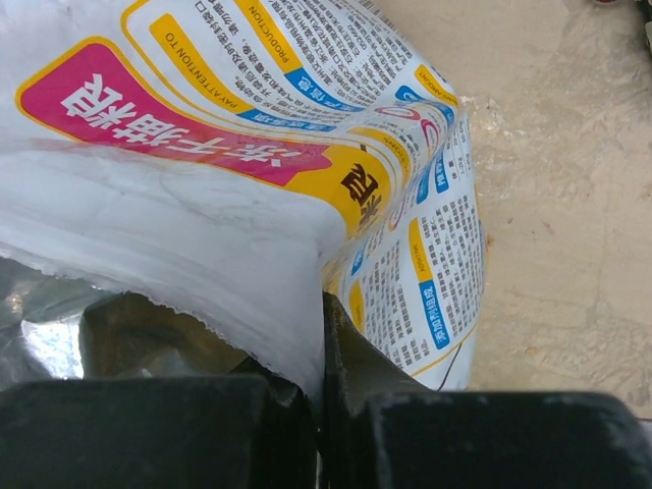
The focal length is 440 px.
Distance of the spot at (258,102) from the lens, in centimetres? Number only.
17.0
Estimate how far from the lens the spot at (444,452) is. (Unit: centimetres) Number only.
3.1
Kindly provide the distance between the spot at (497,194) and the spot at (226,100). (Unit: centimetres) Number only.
28.8
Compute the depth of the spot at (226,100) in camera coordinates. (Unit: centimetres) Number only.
16.4
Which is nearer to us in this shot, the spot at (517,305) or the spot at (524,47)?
spot at (524,47)
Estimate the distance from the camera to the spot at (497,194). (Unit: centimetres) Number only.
38.4
